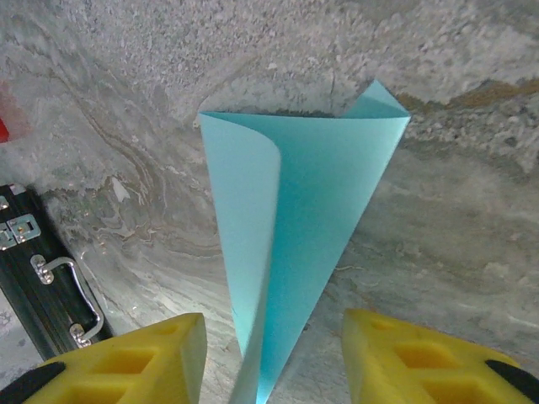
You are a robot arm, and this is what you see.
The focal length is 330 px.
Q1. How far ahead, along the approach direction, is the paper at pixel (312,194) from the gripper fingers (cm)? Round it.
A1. 3 cm

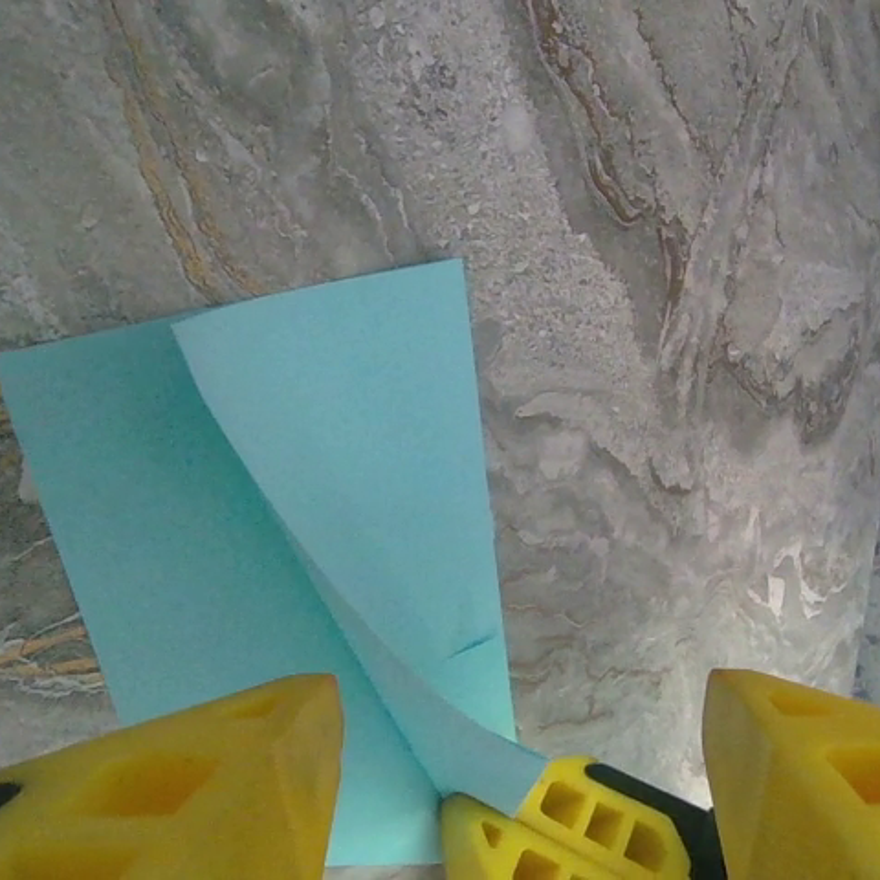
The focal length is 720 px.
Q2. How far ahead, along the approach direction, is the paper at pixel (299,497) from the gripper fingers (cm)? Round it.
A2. 6 cm

